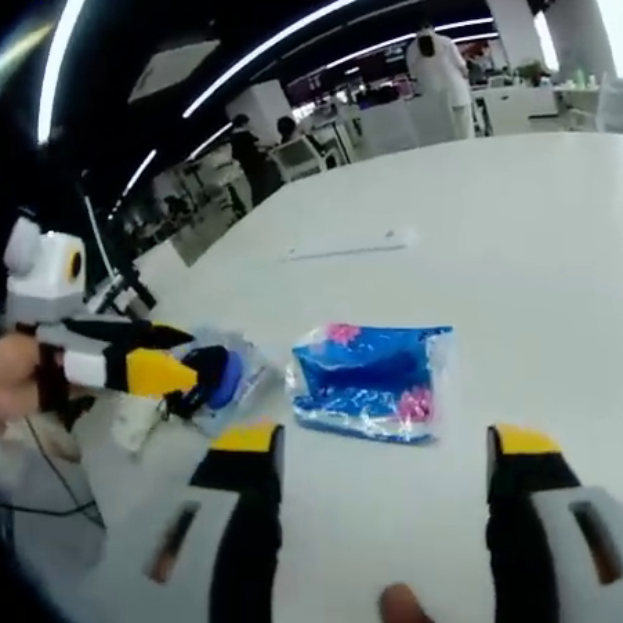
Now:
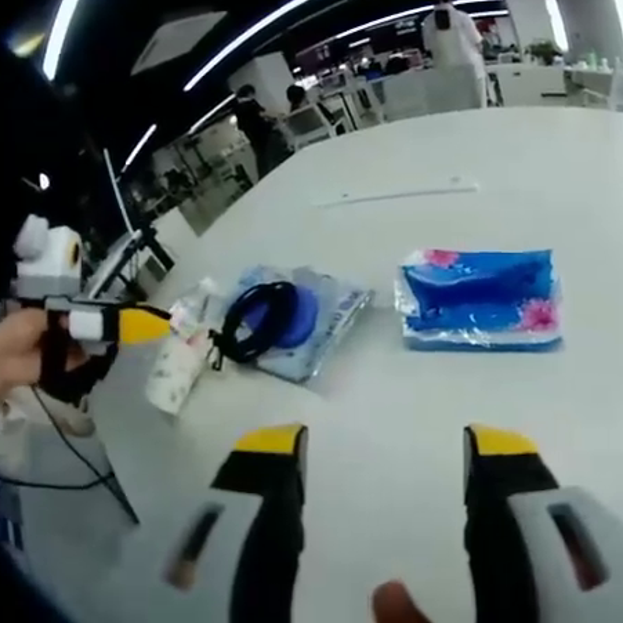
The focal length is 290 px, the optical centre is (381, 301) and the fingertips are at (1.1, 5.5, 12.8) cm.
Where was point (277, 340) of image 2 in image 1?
[208, 399]
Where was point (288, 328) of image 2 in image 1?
[216, 390]
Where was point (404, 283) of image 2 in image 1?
[296, 364]
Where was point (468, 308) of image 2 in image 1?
[353, 391]
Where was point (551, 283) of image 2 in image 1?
[431, 373]
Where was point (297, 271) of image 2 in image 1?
[231, 336]
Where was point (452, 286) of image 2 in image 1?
[335, 370]
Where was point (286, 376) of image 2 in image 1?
[208, 434]
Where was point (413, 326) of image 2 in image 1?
[303, 405]
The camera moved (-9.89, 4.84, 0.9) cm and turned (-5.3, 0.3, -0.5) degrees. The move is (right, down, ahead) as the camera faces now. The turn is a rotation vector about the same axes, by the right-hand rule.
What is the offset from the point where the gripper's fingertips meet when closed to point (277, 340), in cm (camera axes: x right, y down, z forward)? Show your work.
Match in image 1: (208, 399)
Lens distortion: too large to triangulate
Depth ≈ 27.5 cm
Right of the camera ≈ -10.4 cm
Down from the camera ≈ 3.9 cm
Offset = (right, down, depth) - fingertips = (-10.4, 3.9, 27.5) - (1.1, 5.5, 12.8) = (-11.5, -1.6, 14.7) cm
Between the fingers? no
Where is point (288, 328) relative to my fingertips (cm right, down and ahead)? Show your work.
Match in image 1: (216, 390)
Lens distortion: too large to triangulate
Depth ≈ 28.1 cm
Right of the camera ≈ -9.4 cm
Down from the camera ≈ 2.7 cm
Offset = (right, down, depth) - fingertips = (-9.4, 2.7, 28.1) - (1.1, 5.5, 12.8) = (-10.5, -2.8, 15.3) cm
Between the fingers? no
